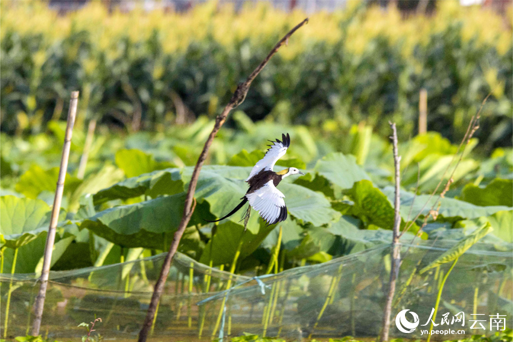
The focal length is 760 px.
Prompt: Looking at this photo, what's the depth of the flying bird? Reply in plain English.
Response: The scene depth at the flying bird is 3.05 m.

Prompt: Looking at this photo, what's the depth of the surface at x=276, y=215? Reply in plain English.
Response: The scene depth at the surface at x=276, y=215 is 3.05 m.

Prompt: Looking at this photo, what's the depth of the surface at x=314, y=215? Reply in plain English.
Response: The scene depth at the surface at x=314, y=215 is 4.52 m.

